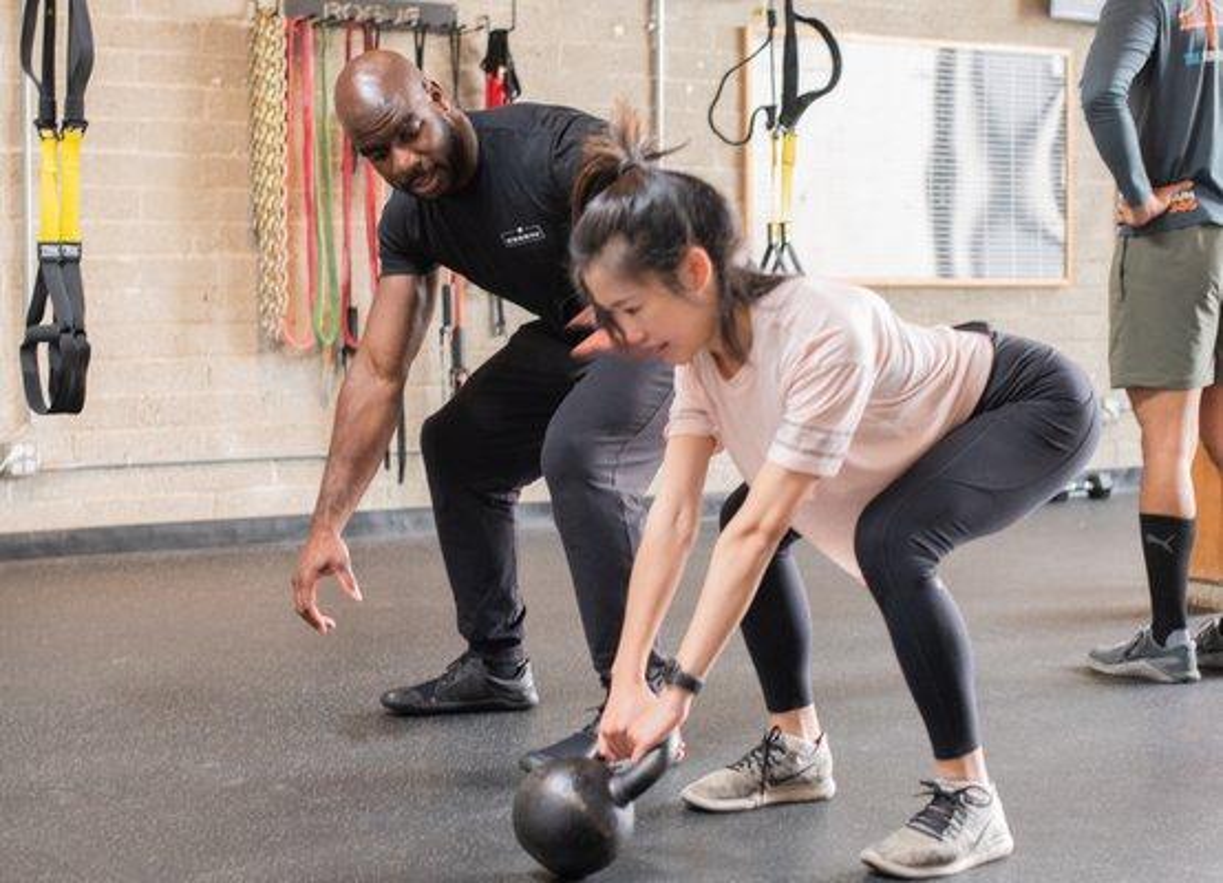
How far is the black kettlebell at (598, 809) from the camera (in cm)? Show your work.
Edge pixels: (521, 848), (670, 740)
Physical size ≈ 22.8 cm
Apparent size = √((670 − 521)² + (848 − 740)²) = 184 px
Focal length ≈ 1570 px
Depth = focal length × physical size ÷ apparent size = 1570 × 22.8 ÷ 184 = 194.5 cm
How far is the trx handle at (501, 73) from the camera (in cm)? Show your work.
Edge pixels: (495, 28), (503, 105)
Physical size ≈ 27.2 cm
Apparent size = √((503 − 495)² + (105 − 28)²) = 77 px
Depth = focal length × physical size ÷ apparent size = 1570 × 27.2 ÷ 77 = 554.6 cm
